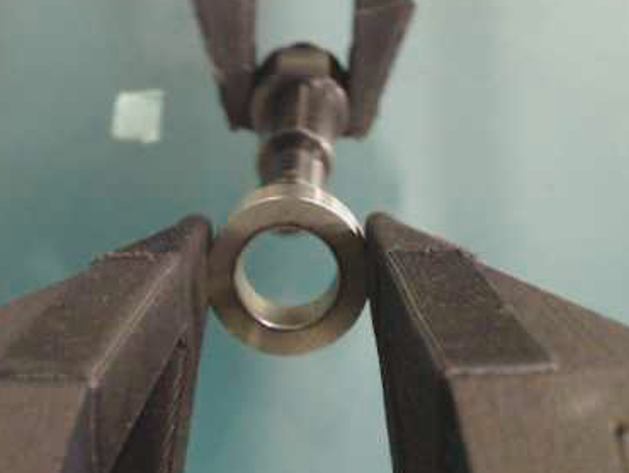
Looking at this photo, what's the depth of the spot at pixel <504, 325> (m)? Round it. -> 0.10
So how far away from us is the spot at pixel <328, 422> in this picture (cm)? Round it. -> 21
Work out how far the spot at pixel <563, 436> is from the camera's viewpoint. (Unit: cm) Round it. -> 8
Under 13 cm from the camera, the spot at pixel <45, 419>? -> yes
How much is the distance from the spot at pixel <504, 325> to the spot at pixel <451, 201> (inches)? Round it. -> 6
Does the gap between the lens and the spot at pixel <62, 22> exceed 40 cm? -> no
